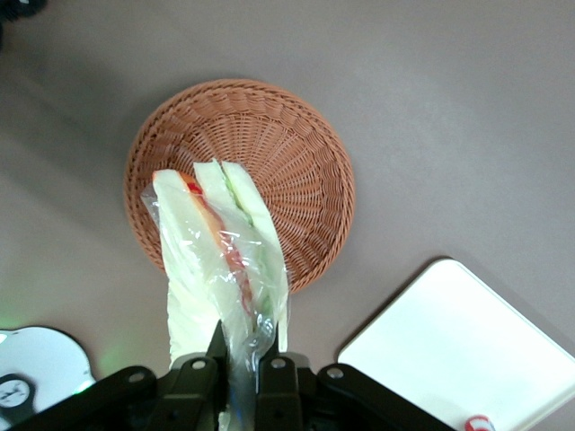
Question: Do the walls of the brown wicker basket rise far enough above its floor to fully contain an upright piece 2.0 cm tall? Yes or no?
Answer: Yes

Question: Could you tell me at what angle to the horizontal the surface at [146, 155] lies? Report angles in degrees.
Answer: 54

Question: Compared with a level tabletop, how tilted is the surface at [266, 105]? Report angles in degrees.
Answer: 59

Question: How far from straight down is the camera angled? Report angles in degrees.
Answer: 18

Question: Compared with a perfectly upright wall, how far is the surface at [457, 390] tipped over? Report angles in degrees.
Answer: 90

